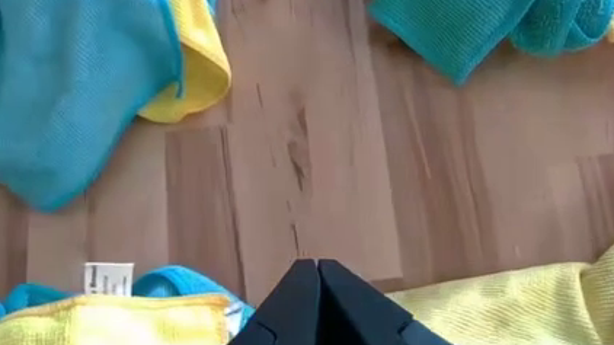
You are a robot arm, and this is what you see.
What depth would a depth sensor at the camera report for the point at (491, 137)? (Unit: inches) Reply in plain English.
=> The scene depth at the point at (491, 137) is 11.1 in.
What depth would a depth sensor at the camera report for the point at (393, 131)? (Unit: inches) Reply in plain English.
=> The scene depth at the point at (393, 131) is 11.2 in.
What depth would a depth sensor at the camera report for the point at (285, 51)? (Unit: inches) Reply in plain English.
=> The scene depth at the point at (285, 51) is 11.9 in.
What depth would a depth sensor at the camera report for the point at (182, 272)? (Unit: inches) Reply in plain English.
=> The scene depth at the point at (182, 272) is 9.9 in.
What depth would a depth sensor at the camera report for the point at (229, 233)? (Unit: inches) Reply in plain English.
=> The scene depth at the point at (229, 233) is 10.7 in.
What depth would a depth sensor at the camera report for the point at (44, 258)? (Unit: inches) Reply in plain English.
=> The scene depth at the point at (44, 258) is 10.6 in.
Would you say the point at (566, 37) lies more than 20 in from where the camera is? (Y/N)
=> N
